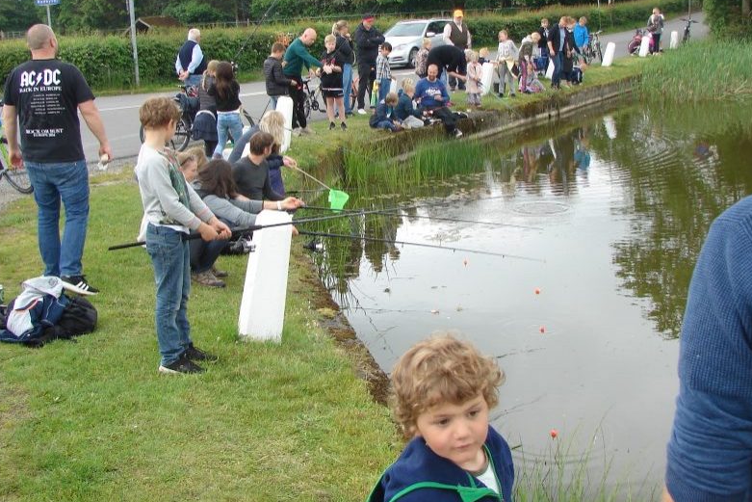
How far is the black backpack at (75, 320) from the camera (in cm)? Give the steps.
Endpoints: (75, 296), (74, 337)
Real span ≈ 27.0 cm
Apparent span = √((75 - 74)² + (337 - 296)²) = 41 px
Focal length ≈ 890 px
Distance from the camera = focal length × real span / apparent span = 890 × 27.0 / 41 = 586.1 cm
